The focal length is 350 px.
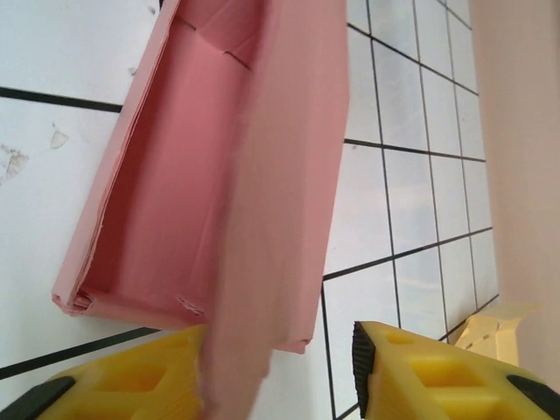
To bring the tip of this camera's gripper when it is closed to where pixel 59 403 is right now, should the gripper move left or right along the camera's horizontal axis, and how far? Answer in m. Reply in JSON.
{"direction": "left", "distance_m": 0.038}

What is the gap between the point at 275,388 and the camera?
20.3 cm

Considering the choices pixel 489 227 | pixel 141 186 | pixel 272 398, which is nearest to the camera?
pixel 141 186

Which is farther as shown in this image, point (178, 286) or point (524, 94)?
point (524, 94)

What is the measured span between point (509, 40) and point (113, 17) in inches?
22.90

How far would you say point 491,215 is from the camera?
516 millimetres

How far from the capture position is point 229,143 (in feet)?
0.63

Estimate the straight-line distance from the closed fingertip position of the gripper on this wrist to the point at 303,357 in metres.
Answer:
0.14

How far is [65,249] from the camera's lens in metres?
0.13

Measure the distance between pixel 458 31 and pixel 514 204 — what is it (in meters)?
0.27

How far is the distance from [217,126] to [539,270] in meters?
0.54

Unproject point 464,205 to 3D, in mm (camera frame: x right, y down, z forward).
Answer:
(235, -11, 438)

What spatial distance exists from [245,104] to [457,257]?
0.33 meters

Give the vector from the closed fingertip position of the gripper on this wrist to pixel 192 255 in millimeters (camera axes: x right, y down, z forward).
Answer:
(-45, -14, 78)

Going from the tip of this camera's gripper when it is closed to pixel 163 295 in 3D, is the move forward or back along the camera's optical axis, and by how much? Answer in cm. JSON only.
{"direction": "forward", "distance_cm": 6.7}

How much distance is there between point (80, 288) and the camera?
134mm

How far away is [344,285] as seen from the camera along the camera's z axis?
0.26 m

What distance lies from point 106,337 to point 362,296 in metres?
0.19

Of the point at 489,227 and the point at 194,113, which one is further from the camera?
the point at 489,227

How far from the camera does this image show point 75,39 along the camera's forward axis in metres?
0.14

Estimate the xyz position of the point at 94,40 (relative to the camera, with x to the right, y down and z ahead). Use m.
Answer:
(-0.080, -0.074, 0.147)

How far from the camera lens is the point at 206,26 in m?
0.18

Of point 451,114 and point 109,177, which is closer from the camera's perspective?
point 109,177

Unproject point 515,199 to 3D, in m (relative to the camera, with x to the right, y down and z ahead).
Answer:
(0.359, -0.021, 0.521)

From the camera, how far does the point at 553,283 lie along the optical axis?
0.49 m

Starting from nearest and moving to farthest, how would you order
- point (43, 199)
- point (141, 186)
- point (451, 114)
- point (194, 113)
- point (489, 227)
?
point (43, 199)
point (141, 186)
point (194, 113)
point (451, 114)
point (489, 227)

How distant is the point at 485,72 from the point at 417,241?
0.36 metres
